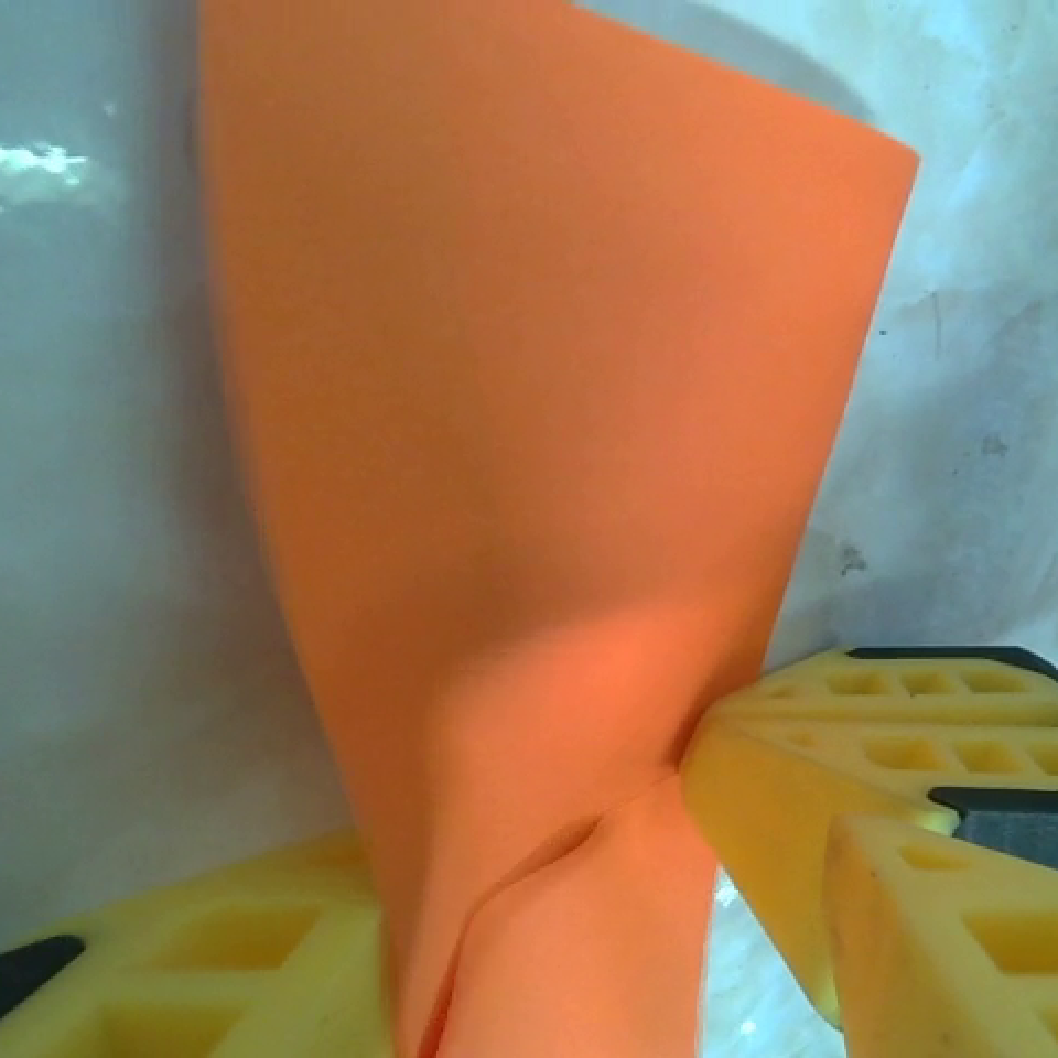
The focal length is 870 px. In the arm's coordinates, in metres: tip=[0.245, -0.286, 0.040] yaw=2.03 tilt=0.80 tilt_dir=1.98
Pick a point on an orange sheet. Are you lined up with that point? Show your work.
Orange sheet: pixel (549, 265)
Where the gripper would land if it went straight down: (548, 779)
Error right in the picture ≈ 0.006 m
Error up in the picture ≈ 0.058 m
Picture right, in the arm's axes = (cos(yaw), sin(yaw)) = (cos(2.03), sin(2.03)) = (-0.443, 0.896)
Picture up, in the arm's axes = (-sin(yaw), cos(yaw)) = (-0.896, -0.443)
Move = error right · picture right + error up · picture up = 0.006 · (-0.443, 0.896) + 0.058 · (-0.896, -0.443) = (-0.055, -0.020) m
Target = tip + move = (0.245, -0.286) + (-0.055, -0.020) = (0.190, -0.306) m
Length of the move = √((-0.055)² + (-0.020)²) = 0.059 m
Lined up (within 0.02 m)? 0.059 ≥ 0.02, so no
